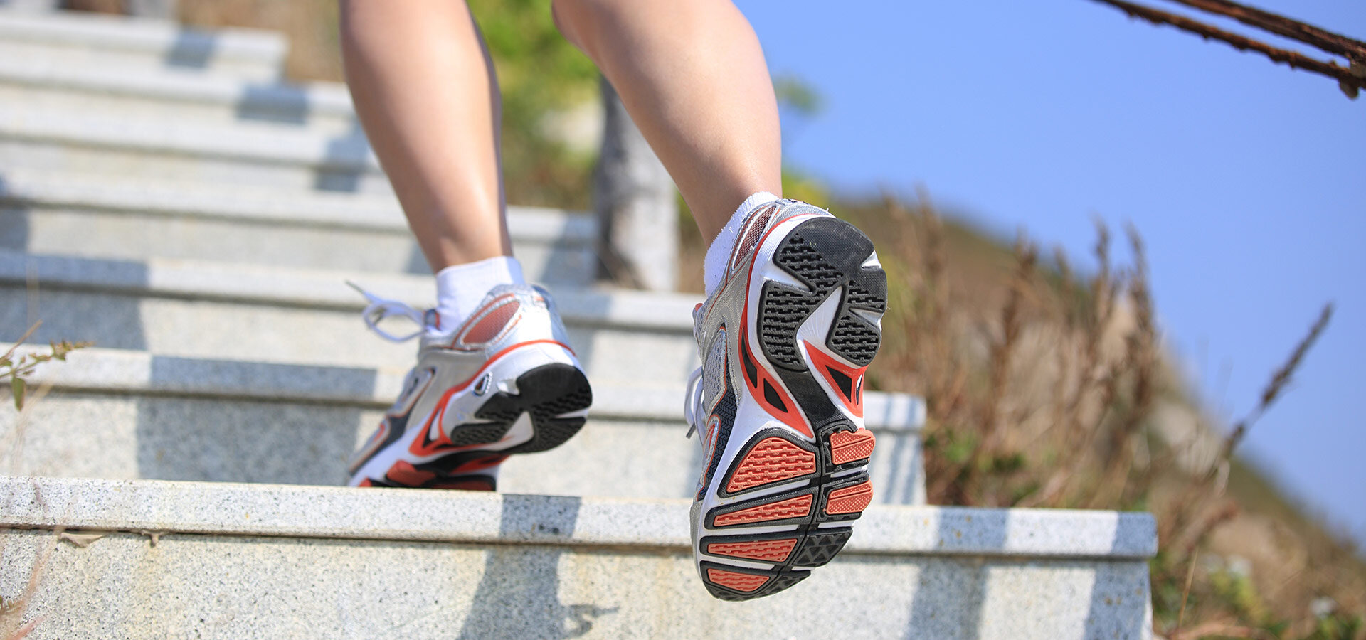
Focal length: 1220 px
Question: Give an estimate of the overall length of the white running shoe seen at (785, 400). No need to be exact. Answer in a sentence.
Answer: Tip to tip, the white running shoe seen at (785, 400) measures about 22 centimetres.

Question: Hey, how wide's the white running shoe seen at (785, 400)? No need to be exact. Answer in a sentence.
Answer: The width across the white running shoe seen at (785, 400) works out to 10 centimetres.

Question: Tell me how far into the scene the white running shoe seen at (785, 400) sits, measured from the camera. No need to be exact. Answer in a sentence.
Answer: The distance between the camera and the white running shoe seen at (785, 400) comes out to 69 centimetres.

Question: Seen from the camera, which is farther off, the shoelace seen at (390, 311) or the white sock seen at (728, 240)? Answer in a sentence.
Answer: Of the shoelace seen at (390, 311) and the white sock seen at (728, 240), the one farther from the camera is the shoelace.

